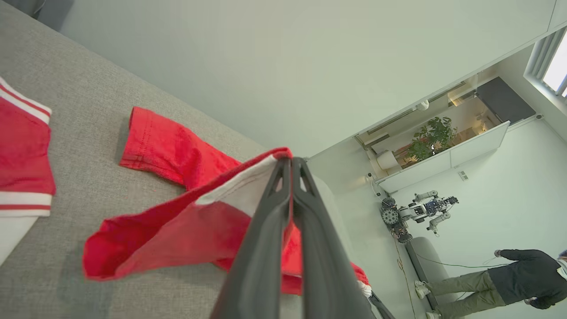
> Along the viewing direction, how far away is the spot at (140, 56), in metres? Digits only.
0.52
> The spot at (491, 103): less than 2 m from camera? Return a boolean.
false
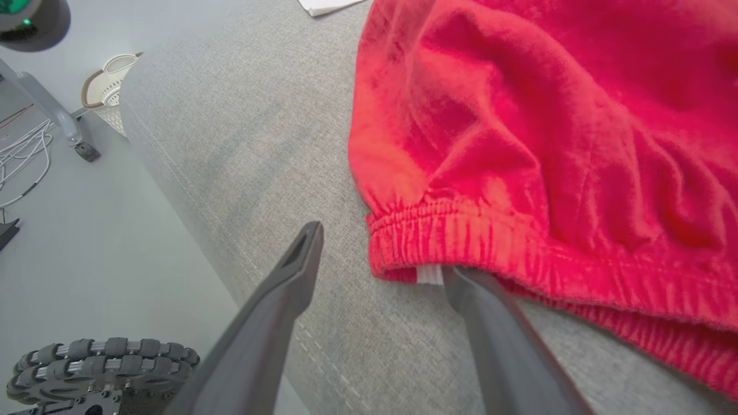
> Along the viewing direction, how far away is the spot at (56, 85), in metres? Digits only.
0.78
> The spot at (82, 64): less than 2 m from camera? Return a boolean.
true
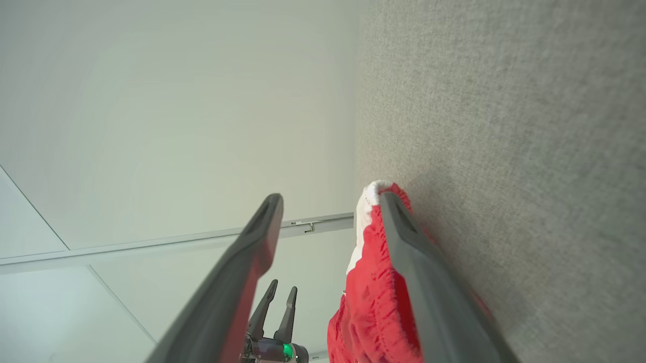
> Along the viewing direction, how far away is the spot at (417, 70), in metres? Digits only.
0.15
> The spot at (288, 194): less than 0.3 m from camera? Return a boolean.
false
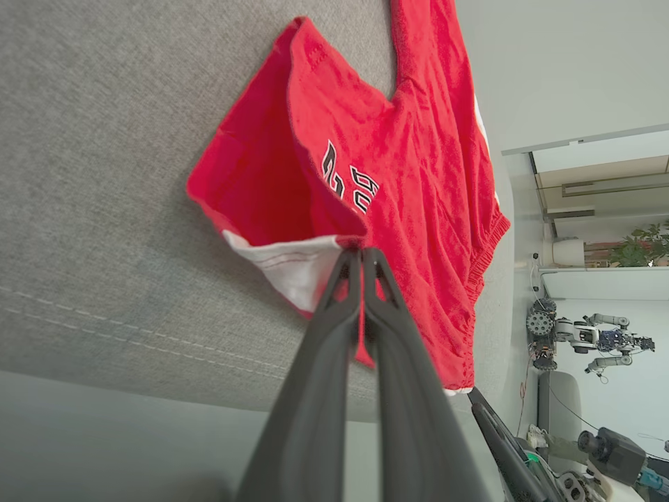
> Along the viewing direction, how far away is the spot at (558, 249), in metres? Digits only.
3.81
> The spot at (17, 362): less than 0.05 m from camera? Return a boolean.
false
